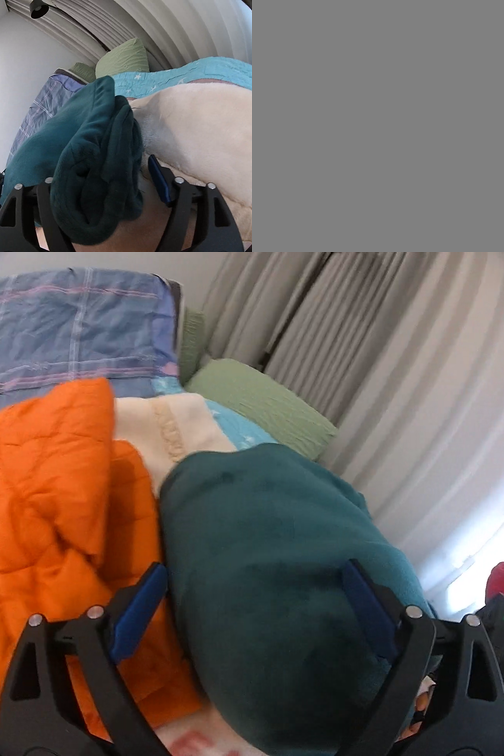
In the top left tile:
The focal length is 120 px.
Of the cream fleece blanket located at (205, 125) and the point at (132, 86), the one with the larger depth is the point at (132, 86).
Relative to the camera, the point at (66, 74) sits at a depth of 908 millimetres.
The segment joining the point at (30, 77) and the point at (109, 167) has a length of 1393 millimetres.
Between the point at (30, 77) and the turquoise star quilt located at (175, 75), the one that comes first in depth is the turquoise star quilt located at (175, 75).
